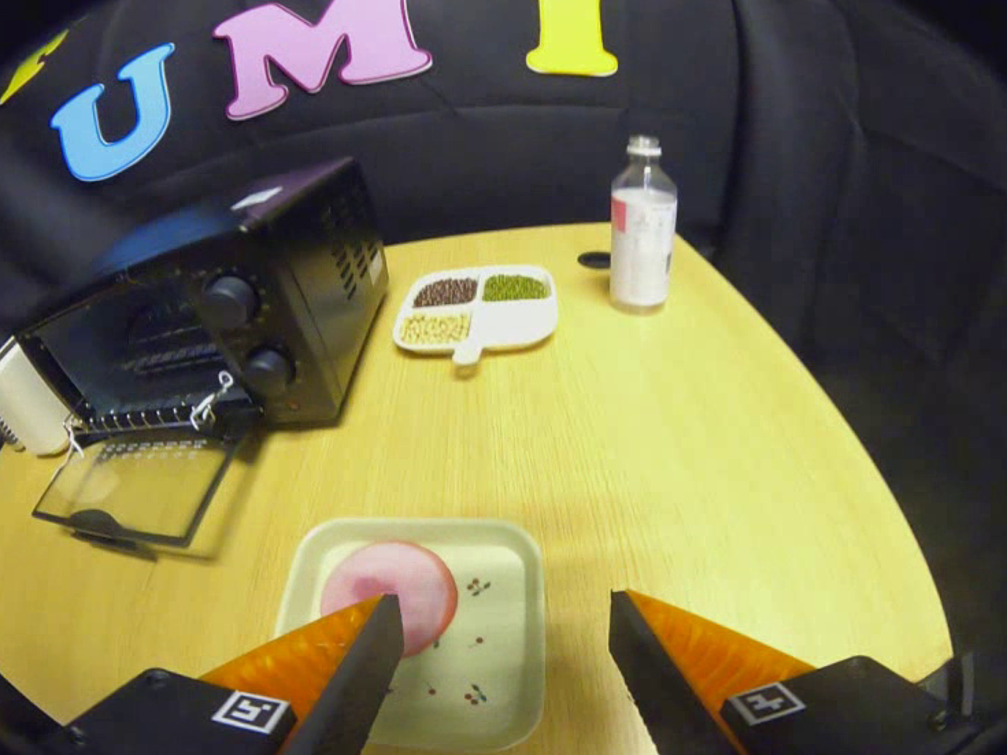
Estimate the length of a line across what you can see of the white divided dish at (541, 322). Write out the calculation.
Real span ≈ 15.3 cm
Edges: (396, 323), (556, 309)
Span in the image = √((556 − 396)² + (323 − 309)²) = 161 px
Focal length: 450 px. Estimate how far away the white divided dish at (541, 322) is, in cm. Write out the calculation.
Depth = focal length × real span ÷ span in the image = 450 × 15.3 ÷ 161 = 42.8 cm
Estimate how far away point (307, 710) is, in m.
0.071
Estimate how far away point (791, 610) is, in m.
0.195
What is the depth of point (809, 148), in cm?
50.2
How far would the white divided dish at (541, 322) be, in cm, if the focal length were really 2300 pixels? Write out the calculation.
Depth = focal length × real span ÷ span in the image = 2300 × 15.3 ÷ 161 = 218.6 cm
